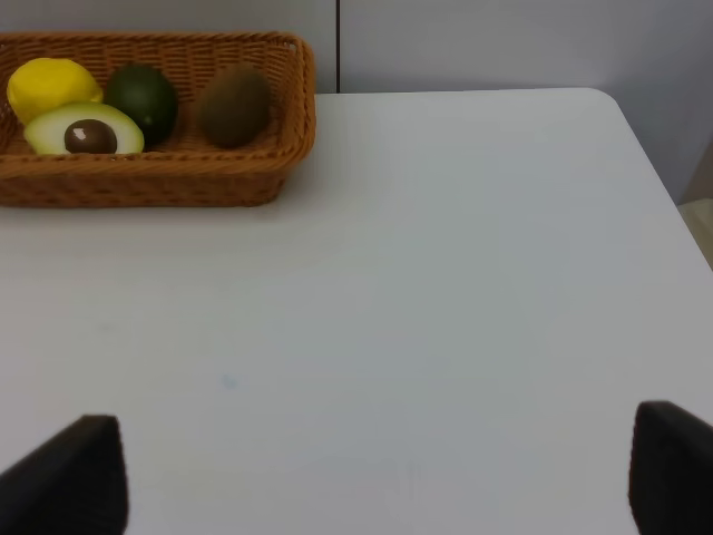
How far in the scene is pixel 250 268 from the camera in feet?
1.71

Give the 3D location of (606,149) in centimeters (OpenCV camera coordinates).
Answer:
(23.6, -11.4, 63.1)

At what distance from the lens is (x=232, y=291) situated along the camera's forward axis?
50.2cm

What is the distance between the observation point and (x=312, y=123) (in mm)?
537

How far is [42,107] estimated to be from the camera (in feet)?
1.81

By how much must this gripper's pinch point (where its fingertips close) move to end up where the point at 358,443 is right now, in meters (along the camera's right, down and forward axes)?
(-0.002, 0.075, 0.296)

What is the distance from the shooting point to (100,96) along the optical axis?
0.59 m

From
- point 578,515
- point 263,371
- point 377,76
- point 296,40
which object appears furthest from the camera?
point 377,76

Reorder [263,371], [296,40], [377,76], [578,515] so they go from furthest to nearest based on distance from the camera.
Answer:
[377,76] → [296,40] → [263,371] → [578,515]

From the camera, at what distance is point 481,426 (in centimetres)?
42.5

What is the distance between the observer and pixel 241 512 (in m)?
0.39

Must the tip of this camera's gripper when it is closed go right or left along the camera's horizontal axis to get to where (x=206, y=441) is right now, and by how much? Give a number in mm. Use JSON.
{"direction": "left", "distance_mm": 95}

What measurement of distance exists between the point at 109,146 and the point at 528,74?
1.385 feet

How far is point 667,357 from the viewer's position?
465mm

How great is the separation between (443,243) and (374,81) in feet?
0.80

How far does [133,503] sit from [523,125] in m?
0.48

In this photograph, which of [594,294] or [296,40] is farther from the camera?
[296,40]

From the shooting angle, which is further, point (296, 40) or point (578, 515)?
point (296, 40)

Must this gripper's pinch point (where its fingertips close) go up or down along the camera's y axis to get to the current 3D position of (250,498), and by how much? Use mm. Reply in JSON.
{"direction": "down", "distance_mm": 100}

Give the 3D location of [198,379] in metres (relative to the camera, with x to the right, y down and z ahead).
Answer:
(-0.103, 0.071, 0.447)

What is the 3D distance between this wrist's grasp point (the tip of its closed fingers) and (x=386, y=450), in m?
0.30

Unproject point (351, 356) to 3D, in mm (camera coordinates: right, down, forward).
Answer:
(-2, 58, 462)

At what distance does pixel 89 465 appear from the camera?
10.6 cm

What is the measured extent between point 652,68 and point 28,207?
2.007ft

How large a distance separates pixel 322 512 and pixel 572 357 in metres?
0.20

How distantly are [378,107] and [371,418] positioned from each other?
36.1 cm

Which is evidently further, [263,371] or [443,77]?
[443,77]
